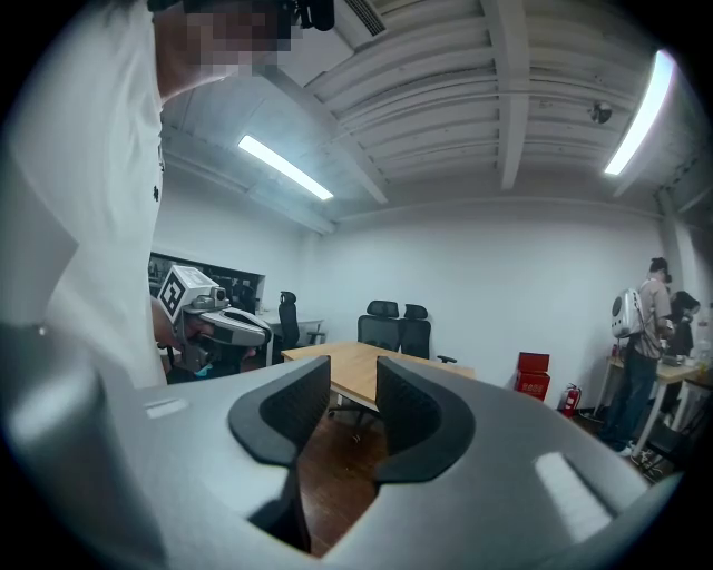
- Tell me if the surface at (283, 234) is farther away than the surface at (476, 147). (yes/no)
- yes
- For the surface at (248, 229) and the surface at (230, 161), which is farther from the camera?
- the surface at (248, 229)
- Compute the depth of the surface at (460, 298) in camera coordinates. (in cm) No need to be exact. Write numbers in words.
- one hundred sixty-one centimetres
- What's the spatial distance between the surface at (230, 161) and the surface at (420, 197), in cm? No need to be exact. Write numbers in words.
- two hundred thirty-one centimetres
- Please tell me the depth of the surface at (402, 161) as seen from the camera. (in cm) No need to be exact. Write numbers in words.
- one hundred sixty-seven centimetres
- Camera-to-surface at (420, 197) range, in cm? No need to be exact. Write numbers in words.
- one hundred ninety-two centimetres
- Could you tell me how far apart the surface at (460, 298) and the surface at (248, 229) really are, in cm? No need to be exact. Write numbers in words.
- two hundred eighty-five centimetres
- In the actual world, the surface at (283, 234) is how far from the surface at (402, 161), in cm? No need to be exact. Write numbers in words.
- two hundred three centimetres
